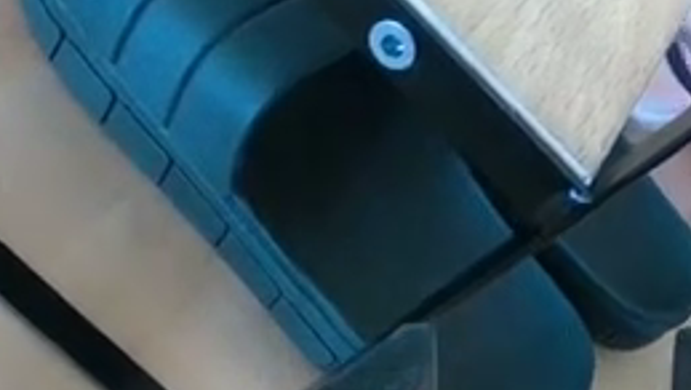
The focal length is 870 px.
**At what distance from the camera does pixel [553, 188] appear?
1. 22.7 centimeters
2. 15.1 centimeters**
2. 15.1 centimeters

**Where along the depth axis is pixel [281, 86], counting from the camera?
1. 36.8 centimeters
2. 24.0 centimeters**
2. 24.0 centimeters

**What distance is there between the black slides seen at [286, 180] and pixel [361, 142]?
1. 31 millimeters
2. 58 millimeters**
1. 31 millimeters

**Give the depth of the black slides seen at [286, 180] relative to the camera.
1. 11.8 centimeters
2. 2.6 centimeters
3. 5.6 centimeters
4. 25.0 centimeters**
4. 25.0 centimeters

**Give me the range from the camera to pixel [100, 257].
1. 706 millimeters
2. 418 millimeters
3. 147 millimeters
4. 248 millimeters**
4. 248 millimeters

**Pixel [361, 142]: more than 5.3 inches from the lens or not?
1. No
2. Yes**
2. Yes

